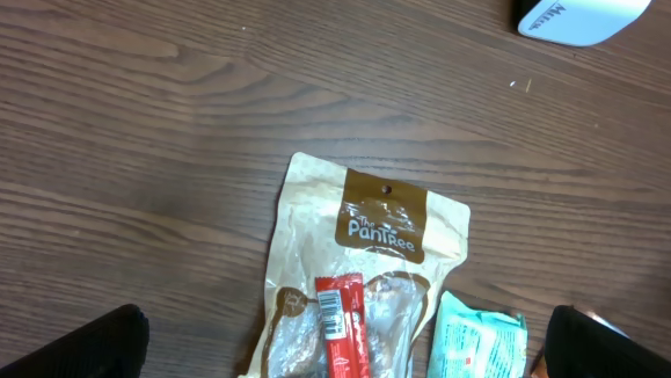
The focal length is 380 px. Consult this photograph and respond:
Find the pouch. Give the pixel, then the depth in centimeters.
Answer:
[374, 268], 26.8 centimeters

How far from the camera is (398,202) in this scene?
0.288 meters

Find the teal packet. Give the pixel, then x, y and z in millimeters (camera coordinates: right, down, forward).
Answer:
[473,354], at (106, 127, 284)

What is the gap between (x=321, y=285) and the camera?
263mm

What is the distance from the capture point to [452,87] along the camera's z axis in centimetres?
31.9

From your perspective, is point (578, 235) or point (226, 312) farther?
point (578, 235)

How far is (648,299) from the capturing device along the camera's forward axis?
1.158 ft

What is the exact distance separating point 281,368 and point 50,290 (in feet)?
0.534

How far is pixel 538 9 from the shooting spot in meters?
0.301

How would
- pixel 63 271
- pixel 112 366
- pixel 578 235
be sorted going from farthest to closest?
pixel 578 235 > pixel 63 271 > pixel 112 366

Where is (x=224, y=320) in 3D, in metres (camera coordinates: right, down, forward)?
(-0.081, 0.096, 0.273)

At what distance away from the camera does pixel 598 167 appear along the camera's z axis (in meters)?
0.347

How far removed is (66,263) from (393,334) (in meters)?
0.232

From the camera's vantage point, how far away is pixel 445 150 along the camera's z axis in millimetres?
315

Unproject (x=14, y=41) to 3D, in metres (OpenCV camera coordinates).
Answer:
(-0.213, -0.098, 0.253)

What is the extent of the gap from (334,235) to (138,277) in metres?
0.139

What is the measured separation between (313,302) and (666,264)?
355 millimetres

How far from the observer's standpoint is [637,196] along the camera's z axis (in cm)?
35.6

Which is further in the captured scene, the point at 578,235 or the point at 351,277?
the point at 578,235
